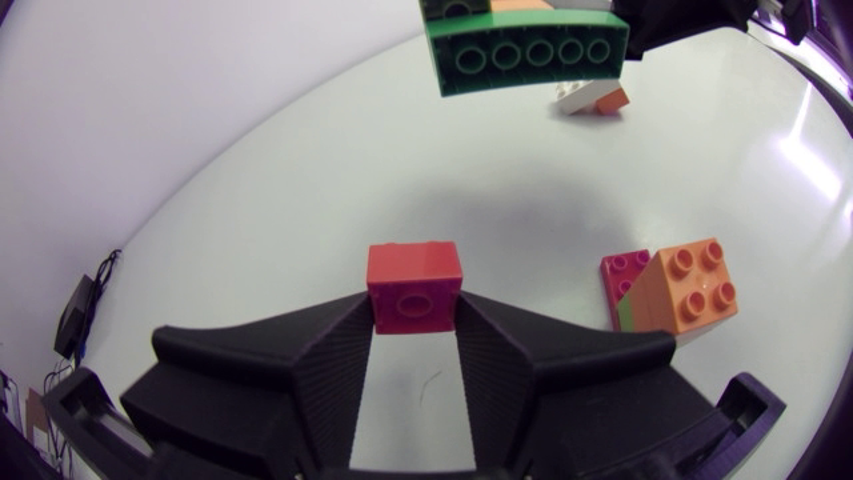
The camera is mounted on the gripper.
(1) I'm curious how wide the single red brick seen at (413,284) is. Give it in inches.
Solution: I'd say 1.3 inches.
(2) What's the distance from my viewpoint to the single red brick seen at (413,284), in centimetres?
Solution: About 10.2 centimetres.
